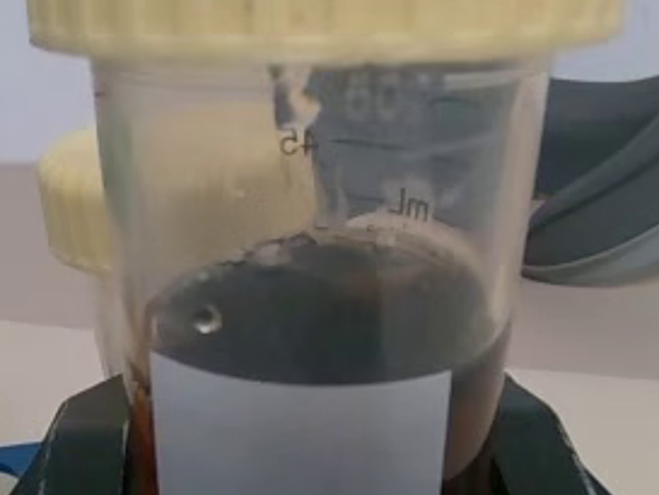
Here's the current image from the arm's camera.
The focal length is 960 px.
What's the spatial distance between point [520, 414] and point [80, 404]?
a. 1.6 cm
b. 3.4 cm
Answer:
b.
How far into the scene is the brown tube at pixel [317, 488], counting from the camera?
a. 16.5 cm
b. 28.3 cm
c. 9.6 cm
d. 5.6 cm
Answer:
d.
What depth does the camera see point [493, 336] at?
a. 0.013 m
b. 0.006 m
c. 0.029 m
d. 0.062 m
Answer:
d.
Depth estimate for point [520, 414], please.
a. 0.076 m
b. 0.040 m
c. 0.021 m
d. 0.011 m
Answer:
a.
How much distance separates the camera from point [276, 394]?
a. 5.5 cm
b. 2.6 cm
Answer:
a.
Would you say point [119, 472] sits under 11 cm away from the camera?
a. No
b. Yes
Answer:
b.
